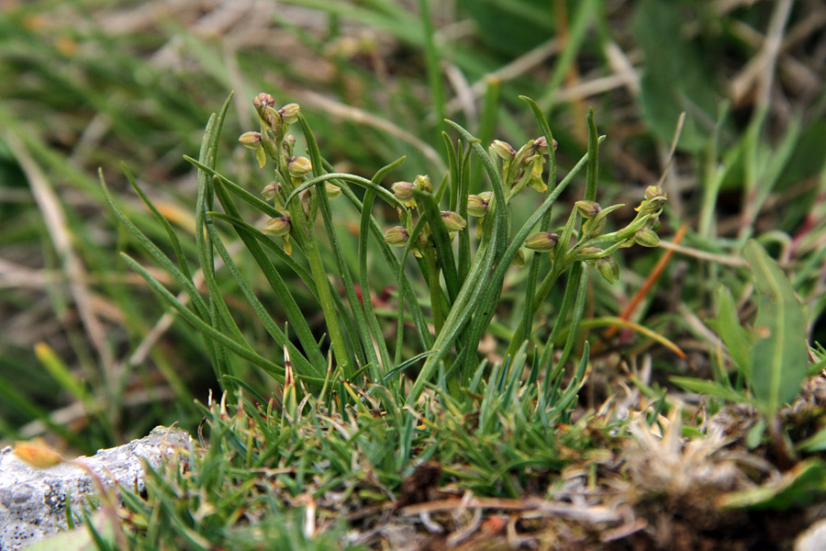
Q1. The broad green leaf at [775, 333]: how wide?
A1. Around 12 mm.

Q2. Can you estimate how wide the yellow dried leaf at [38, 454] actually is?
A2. Around 7 mm.

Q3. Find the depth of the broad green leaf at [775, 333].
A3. Around 227 mm.

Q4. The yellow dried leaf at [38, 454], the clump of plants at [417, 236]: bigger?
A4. The clump of plants.

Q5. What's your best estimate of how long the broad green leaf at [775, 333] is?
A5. Around 38 mm.

